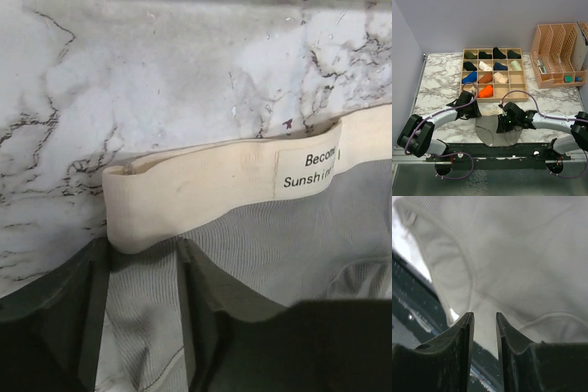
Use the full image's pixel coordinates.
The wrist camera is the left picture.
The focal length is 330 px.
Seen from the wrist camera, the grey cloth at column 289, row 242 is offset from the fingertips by 9 cm to the right.
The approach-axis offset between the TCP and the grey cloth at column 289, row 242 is 3 cm.
